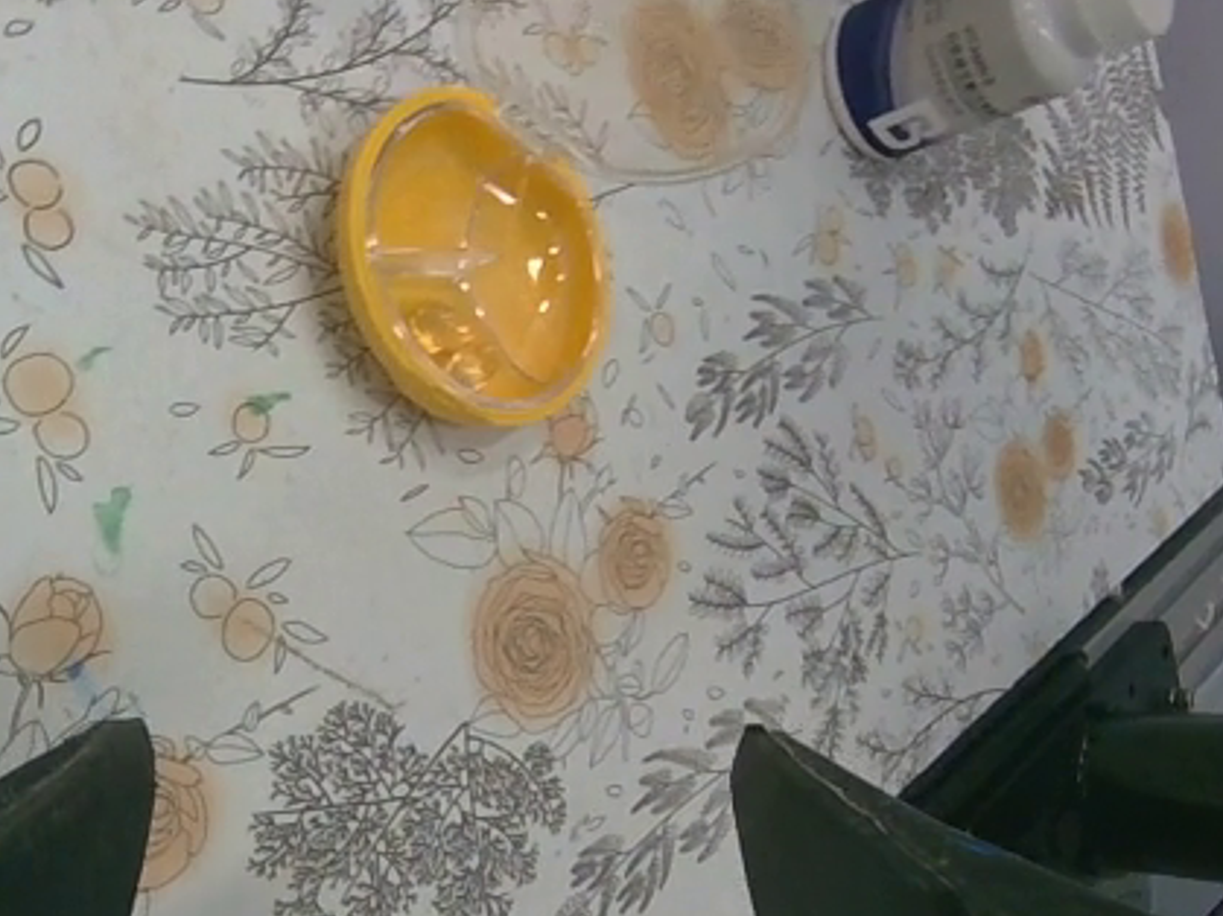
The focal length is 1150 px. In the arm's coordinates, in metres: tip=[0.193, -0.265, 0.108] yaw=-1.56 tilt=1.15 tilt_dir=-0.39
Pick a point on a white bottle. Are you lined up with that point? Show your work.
White bottle: at (1005, 24)
Spot straight below the gripper: (144, 754)
Error right in the picture ≈ 0.215 m
Error up in the picture ≈ 0.206 m
Picture right, in the arm's axes = (cos(yaw), sin(yaw)) = (cos(-1.56), sin(-1.56)) = (0.011, -1.000)
Picture up, in the arm's axes = (-sin(yaw), cos(yaw)) = (1.000, 0.011)
Move = error right · picture right + error up · picture up = 0.215 · (0.011, -1.000) + 0.206 · (1.000, 0.011) = (0.208, -0.213) m
New position = tip + move = (0.193, -0.265) + (0.208, -0.213) = (0.401, -0.478) m
Distance to move = √(0.208² + (-0.213)²) = 0.298 m
Lined up (within 0.02 m)? 0.298 ≥ 0.02, so no
